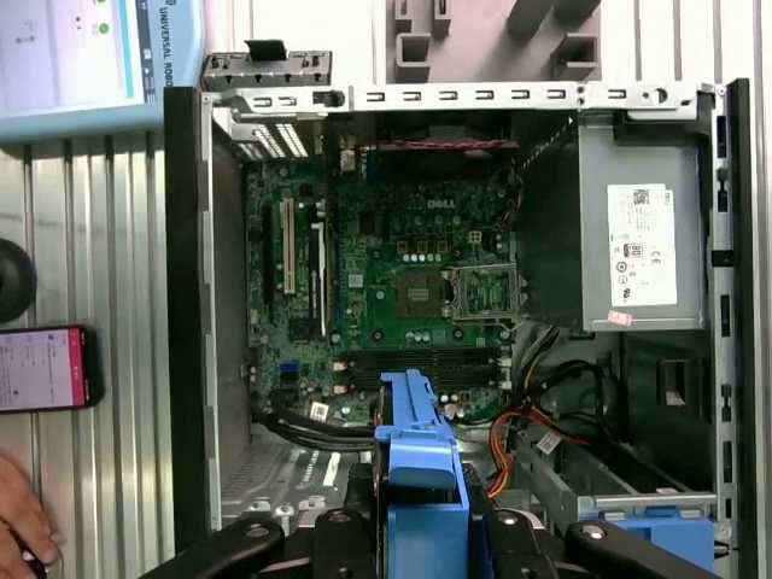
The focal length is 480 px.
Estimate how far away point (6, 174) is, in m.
0.458
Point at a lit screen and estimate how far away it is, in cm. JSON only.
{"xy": [80, 54], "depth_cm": 42.8}
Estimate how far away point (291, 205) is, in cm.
43.1
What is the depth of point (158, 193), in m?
0.458
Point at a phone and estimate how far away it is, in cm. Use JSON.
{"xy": [42, 369], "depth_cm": 44.5}
